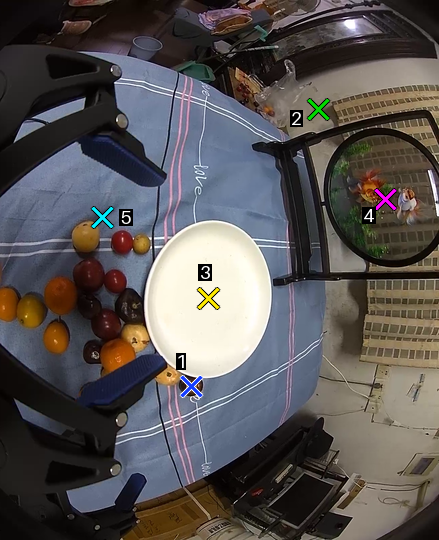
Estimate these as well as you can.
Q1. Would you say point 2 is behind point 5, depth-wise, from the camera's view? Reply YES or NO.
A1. YES

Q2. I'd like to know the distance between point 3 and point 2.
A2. Around 1397 mm

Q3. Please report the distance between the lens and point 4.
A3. Around 313 mm

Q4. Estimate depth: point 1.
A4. Around 301 mm

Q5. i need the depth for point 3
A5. Around 345 mm

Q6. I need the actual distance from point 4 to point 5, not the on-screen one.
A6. Around 505 mm

